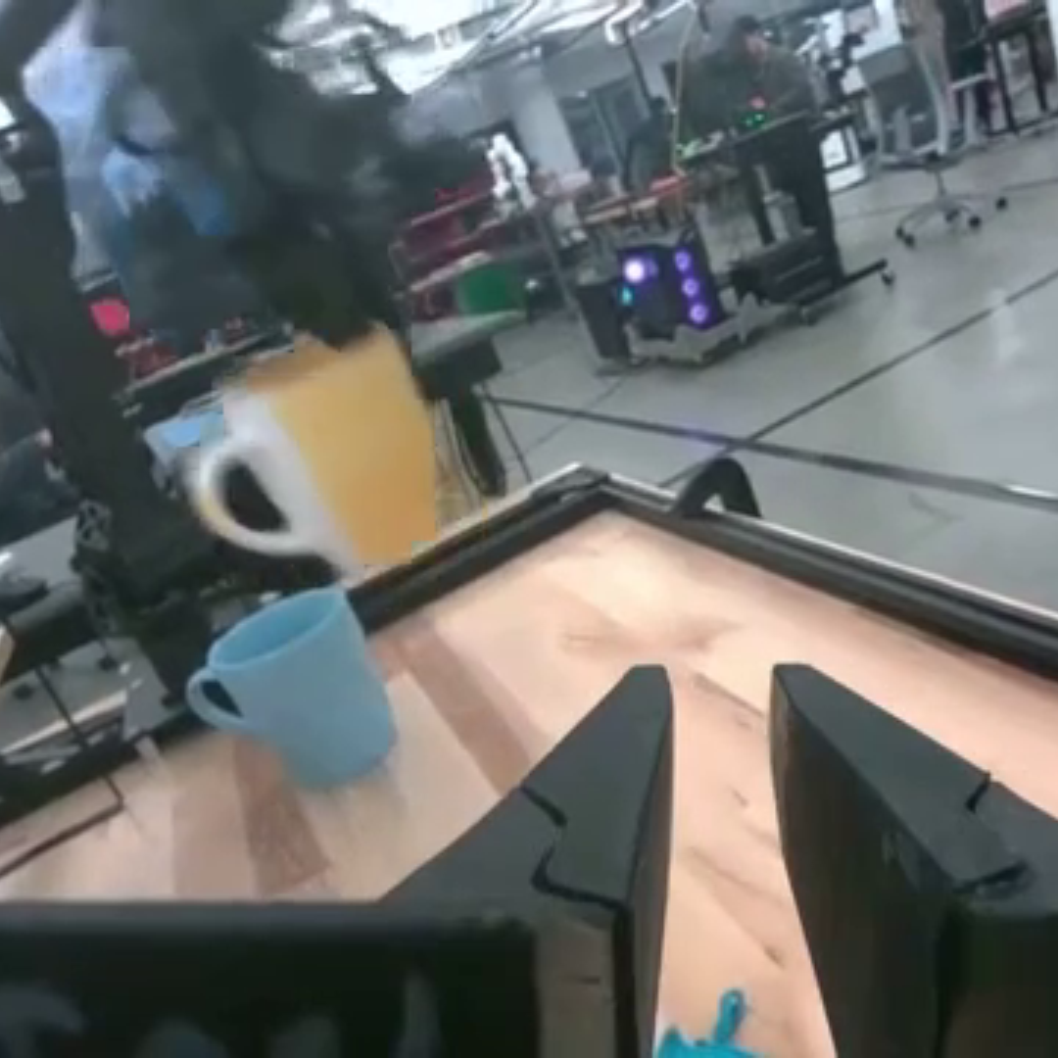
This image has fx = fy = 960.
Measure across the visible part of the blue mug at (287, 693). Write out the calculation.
Real size ~ 11.9 cm
Edge pixels: (252, 616), (329, 784)
Size in pixels = sqrt((329 - 252)**2 + (784 - 616)**2) = 185 px
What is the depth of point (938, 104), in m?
5.169
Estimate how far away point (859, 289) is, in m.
4.947
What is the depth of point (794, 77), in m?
4.686
